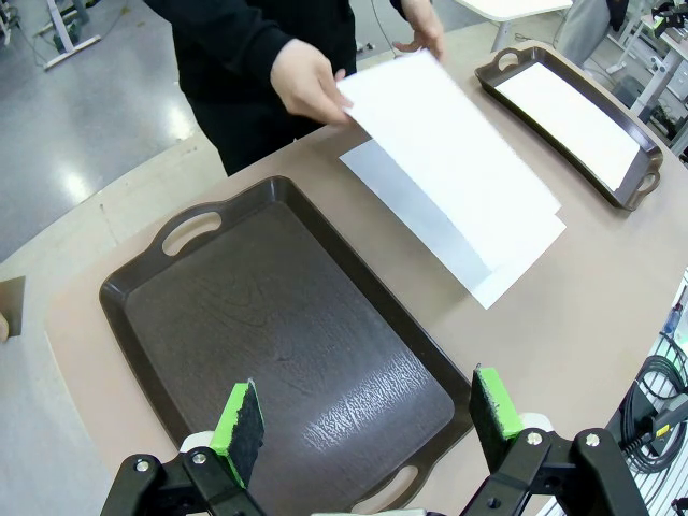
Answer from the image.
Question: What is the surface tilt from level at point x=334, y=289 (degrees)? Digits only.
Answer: 1

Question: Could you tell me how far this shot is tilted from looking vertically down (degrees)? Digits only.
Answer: 24

